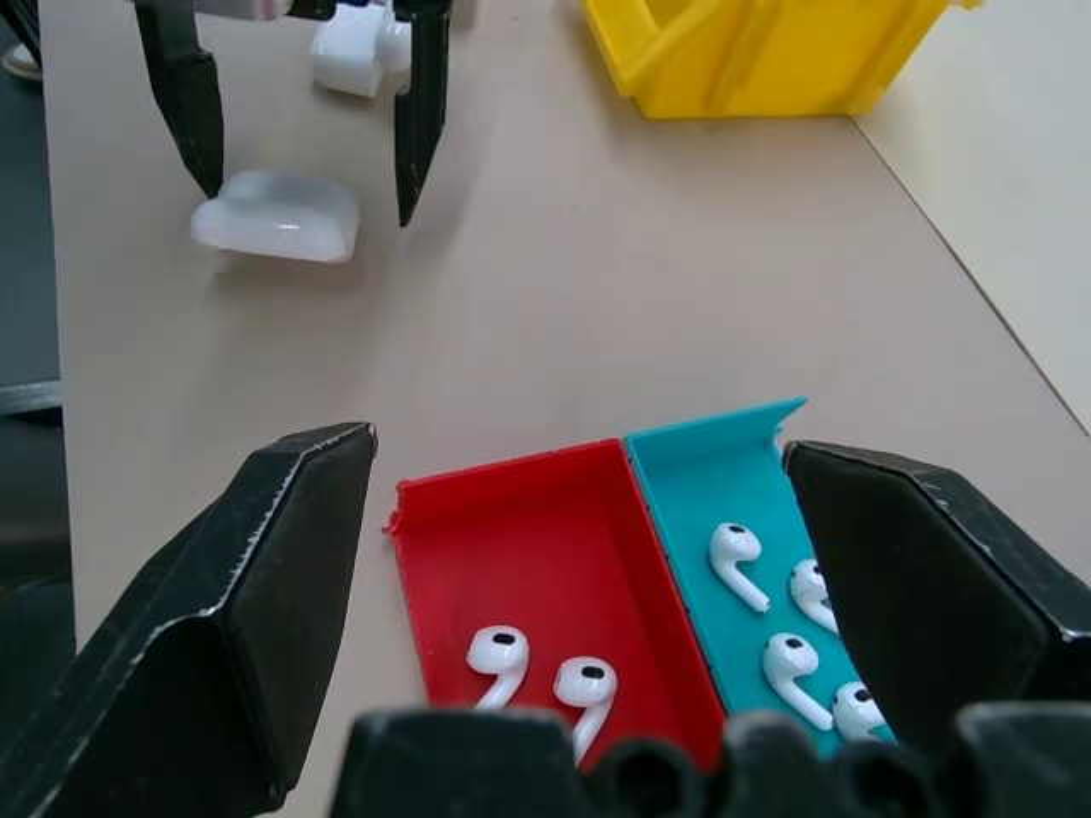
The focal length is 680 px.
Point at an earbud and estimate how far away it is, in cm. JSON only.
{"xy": [790, 656], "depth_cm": 21.1}
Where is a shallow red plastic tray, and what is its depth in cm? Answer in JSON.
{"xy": [539, 544], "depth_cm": 22.3}
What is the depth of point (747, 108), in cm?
34.1
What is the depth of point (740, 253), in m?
0.310
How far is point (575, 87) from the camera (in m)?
0.346
